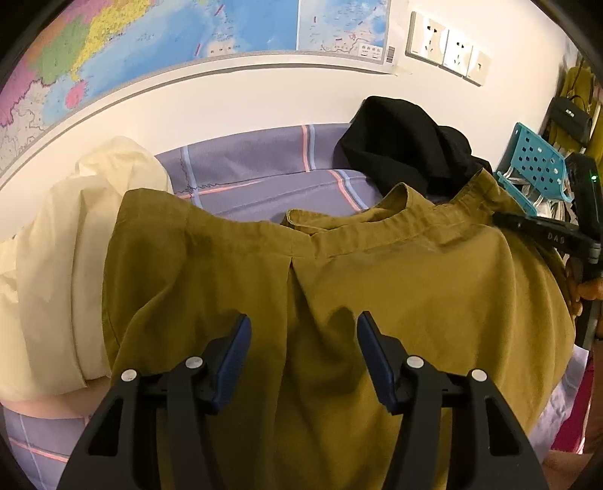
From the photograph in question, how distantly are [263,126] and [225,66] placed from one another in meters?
0.094

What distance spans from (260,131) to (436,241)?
23.1 cm

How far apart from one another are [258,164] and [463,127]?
16.49 inches

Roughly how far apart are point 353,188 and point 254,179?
12.0cm

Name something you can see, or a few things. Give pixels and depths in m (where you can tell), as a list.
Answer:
- purple striped sheet [264, 166]: 0.273 m
- cream garment [56, 233]
- map [170, 41]
- black garment [398, 139]: 0.264 m
- teal crate [534, 158]

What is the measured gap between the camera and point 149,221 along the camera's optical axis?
10.7 centimetres

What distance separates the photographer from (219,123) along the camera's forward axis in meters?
0.229

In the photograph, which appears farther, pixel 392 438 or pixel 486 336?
pixel 486 336

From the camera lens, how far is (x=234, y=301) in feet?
0.405

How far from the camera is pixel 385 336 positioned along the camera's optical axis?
0.088 metres

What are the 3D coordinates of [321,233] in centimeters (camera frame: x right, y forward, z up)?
(1.7, 16.8, 1.7)

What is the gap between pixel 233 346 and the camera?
3.34 inches

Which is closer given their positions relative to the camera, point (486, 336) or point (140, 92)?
point (486, 336)

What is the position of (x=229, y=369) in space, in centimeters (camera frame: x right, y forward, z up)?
(-2.5, 7.6, -4.2)

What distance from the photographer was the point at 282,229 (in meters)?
0.156

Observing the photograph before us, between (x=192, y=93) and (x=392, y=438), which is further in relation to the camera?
(x=192, y=93)

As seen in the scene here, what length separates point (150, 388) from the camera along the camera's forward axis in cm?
6.1

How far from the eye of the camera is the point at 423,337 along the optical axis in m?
0.121
